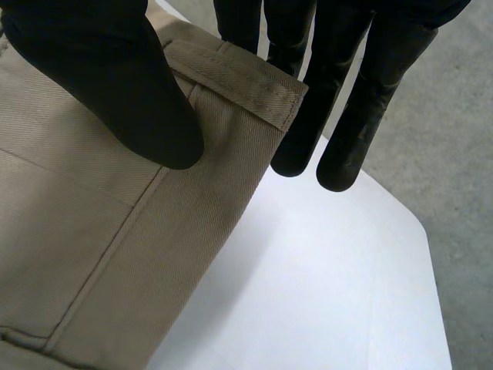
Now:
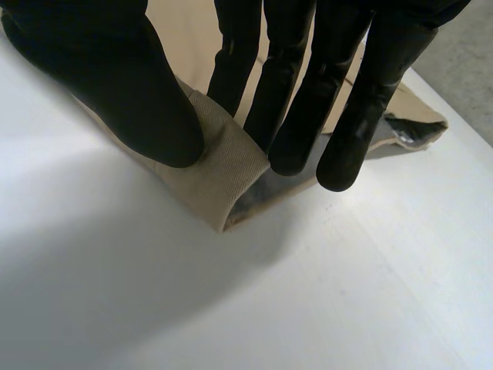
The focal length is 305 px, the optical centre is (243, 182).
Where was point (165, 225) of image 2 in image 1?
out of view
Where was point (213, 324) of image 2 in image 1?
out of view
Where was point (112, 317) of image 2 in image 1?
out of view
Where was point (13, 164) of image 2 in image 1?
out of view
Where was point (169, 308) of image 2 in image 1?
out of view
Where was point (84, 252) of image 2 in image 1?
out of view
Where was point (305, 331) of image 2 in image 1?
out of view
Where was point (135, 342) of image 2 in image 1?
out of view
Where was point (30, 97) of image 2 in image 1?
out of view
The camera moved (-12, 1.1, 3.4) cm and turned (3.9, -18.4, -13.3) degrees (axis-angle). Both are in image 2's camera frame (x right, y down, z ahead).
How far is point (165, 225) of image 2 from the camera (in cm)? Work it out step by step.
In image 1: out of view, so can't triangulate
Estimated depth ≈ 13.2 cm
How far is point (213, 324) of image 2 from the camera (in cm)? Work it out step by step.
In image 1: out of view, so can't triangulate
Estimated depth ≈ 11.9 cm
